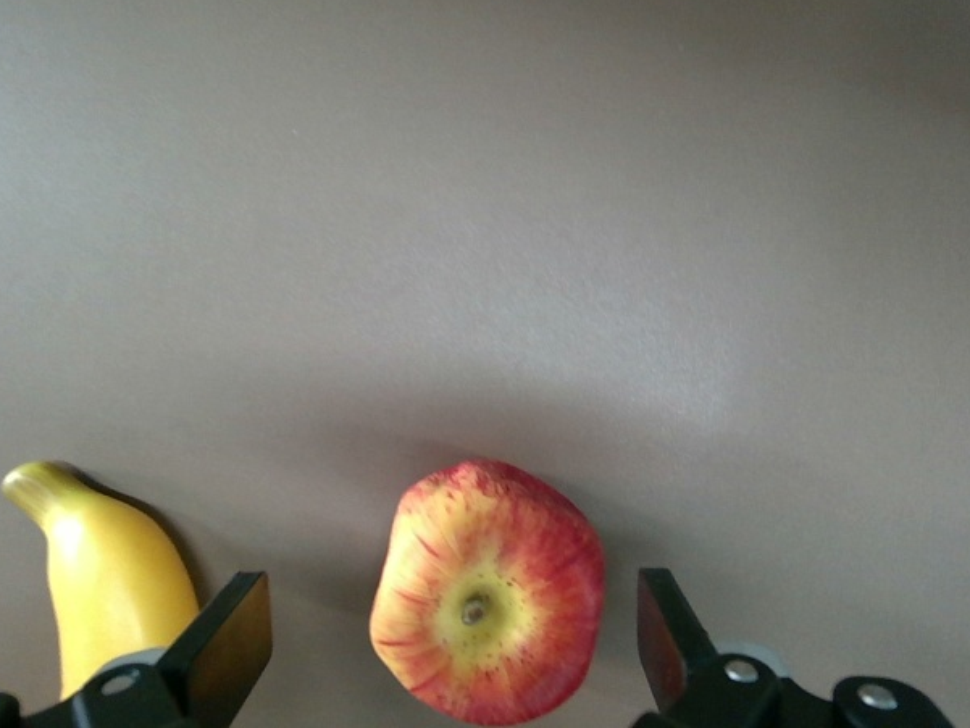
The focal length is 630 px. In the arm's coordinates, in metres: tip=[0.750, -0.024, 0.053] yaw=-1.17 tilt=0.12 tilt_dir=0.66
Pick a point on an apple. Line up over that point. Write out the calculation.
Apple: pixel (488, 591)
Spot straight below the gripper: (456, 584)
Error right in the picture ≈ 0.009 m
Error up in the picture ≈ -0.003 m
Picture right, in the arm's axes = (cos(yaw), sin(yaw)) = (cos(-1.17), sin(-1.17)) = (0.390, -0.921)
Picture up, in the arm's axes = (-sin(yaw), cos(yaw)) = (0.921, 0.390)
Move = error right × picture right + error up × picture up = 0.009 × (0.390, -0.921) + (-0.003) × (0.921, 0.390) = (0.001, -0.009) m
Target = tip + move = (0.750, -0.024) + (0.001, -0.009) = (0.751, -0.033) m
Length of the move = √(0.001² + (-0.009)²) = 0.009 m
Lined up already (within 0.02 m)? 0.009 < 0.02, so yes
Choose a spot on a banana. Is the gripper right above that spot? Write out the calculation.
Banana: pixel (104, 575)
Spot straight below the gripper: (456, 584)
Error right in the picture ≈ -0.117 m
Error up in the picture ≈ -0.008 m
Picture right, in the arm's axes = (cos(yaw), sin(yaw)) = (cos(-1.17), sin(-1.17)) = (0.390, -0.921)
Picture up, in the arm's axes = (-sin(yaw), cos(yaw)) = (0.921, 0.390)
Move = error right × picture right + error up × picture up = -0.117 × (0.390, -0.921) + (-0.008) × (0.921, 0.390) = (-0.053, 0.105) m
Target = tip + move = (0.750, -0.024) + (-0.053, 0.105) = (0.697, 0.081) m
Length of the move = √((-0.053)² + 0.105²) = 0.118 m
Lined up (within 0.02 m)? 0.118 ≥ 0.02, so no
